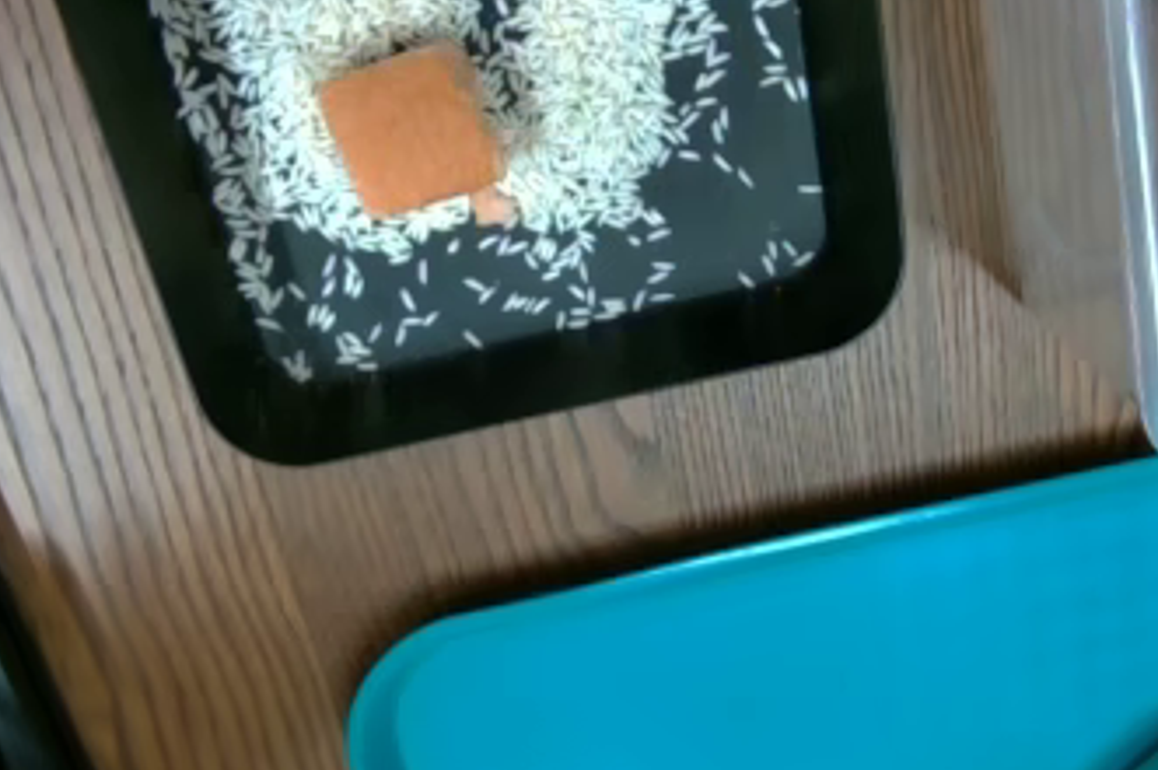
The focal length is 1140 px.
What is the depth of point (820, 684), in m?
0.39
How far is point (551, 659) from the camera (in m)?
0.37
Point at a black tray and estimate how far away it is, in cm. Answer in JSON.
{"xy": [323, 418], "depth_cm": 32.6}
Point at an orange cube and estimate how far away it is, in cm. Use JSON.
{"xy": [400, 110], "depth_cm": 28.2}
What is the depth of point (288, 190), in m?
0.31
